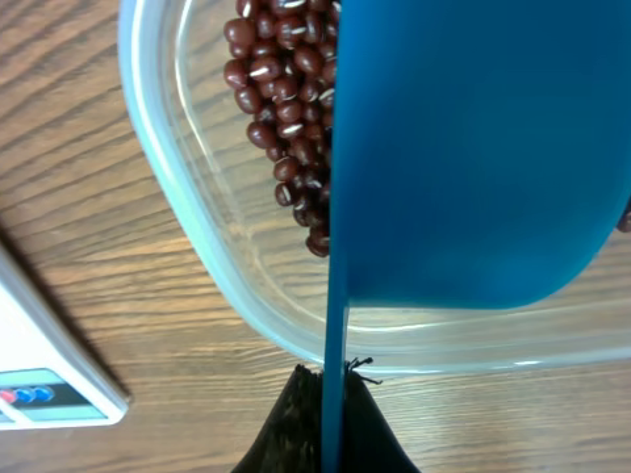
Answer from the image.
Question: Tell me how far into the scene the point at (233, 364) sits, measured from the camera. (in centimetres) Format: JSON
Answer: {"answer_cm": 24}

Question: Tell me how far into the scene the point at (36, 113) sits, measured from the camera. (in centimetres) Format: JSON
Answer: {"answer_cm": 18}

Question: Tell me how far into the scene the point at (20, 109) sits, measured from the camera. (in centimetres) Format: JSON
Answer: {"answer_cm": 18}

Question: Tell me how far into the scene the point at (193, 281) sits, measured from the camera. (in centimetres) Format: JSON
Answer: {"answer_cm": 21}

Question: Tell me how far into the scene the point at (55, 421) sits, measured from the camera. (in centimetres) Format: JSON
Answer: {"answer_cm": 28}

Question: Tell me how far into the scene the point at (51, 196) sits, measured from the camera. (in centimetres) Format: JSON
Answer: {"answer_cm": 20}

